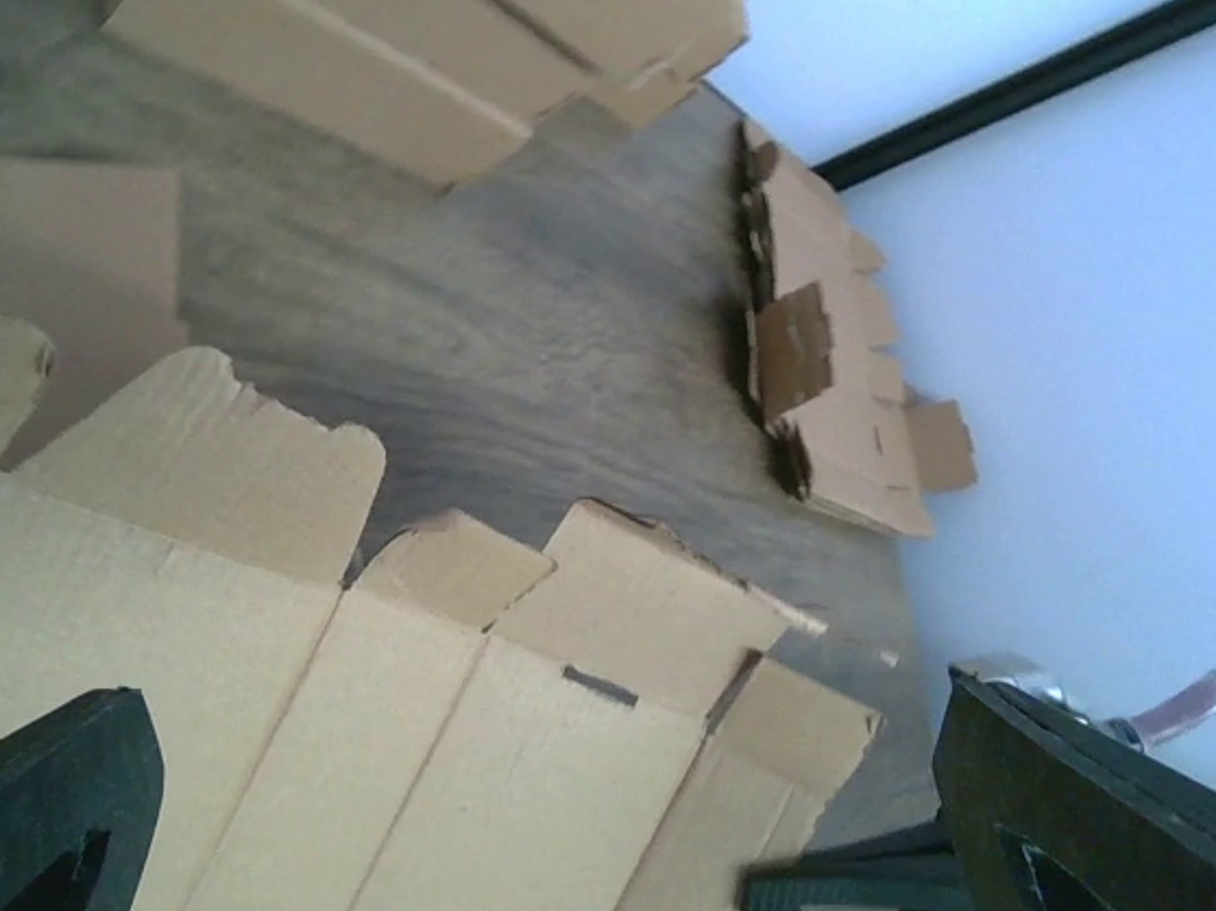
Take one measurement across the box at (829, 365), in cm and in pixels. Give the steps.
Real size ~ 33.5 cm
Edge pixels: (746, 195), (913, 535)
Apparent size = sqrt((913 - 746)**2 + (535 - 195)**2) = 379 px
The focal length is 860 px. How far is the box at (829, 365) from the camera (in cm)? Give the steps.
Depth = focal length * real size / apparent size = 860 * 33.5 / 379 = 76.0 cm
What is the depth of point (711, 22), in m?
0.329
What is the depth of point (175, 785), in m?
0.219
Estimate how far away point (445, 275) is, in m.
0.438
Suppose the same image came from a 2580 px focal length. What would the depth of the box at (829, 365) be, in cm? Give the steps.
Depth = focal length * real size / apparent size = 2580 * 33.5 / 379 = 228.0 cm
